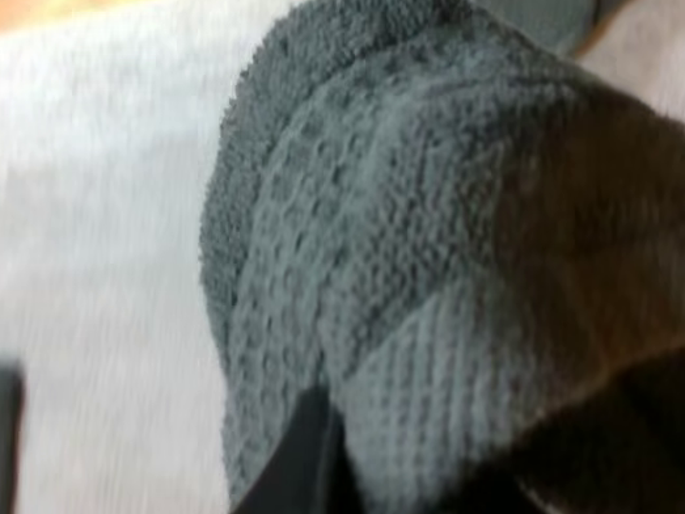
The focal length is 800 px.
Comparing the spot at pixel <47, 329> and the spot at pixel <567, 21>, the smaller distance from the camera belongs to the spot at pixel <567, 21>.
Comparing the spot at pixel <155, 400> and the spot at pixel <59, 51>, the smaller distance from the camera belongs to the spot at pixel <155, 400>.
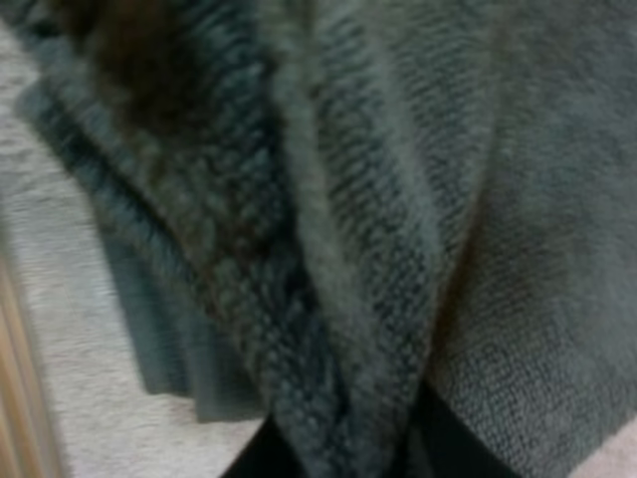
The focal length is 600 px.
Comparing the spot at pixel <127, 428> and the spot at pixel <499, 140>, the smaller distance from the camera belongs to the spot at pixel <499, 140>.
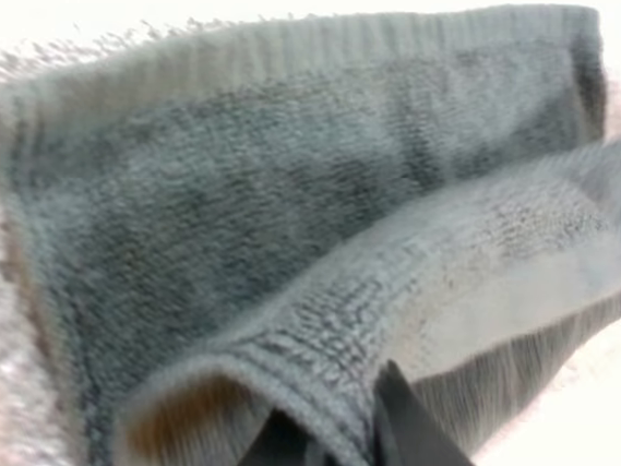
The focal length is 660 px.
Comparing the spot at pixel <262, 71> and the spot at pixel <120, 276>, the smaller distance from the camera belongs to the spot at pixel <120, 276>.
